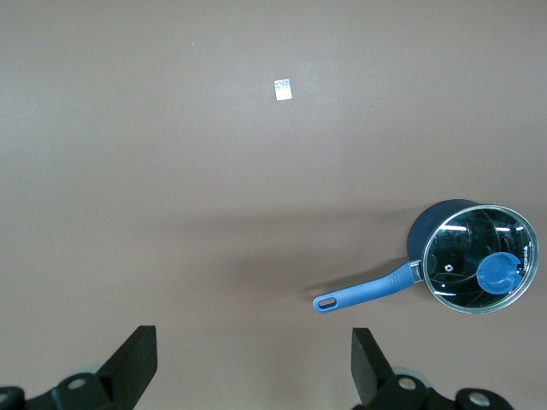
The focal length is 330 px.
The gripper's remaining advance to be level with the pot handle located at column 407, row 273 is 33.5 centimetres.
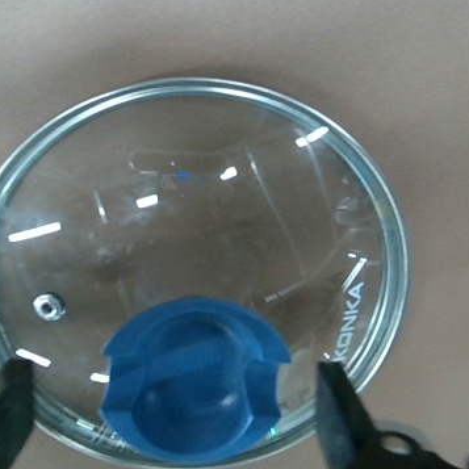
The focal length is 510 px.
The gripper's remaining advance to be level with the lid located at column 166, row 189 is 2.9 centimetres.
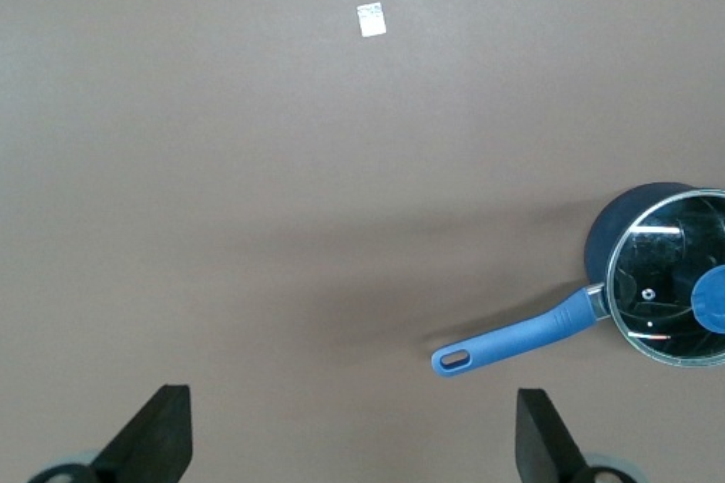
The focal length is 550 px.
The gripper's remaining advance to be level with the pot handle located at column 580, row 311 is 34.6 centimetres.
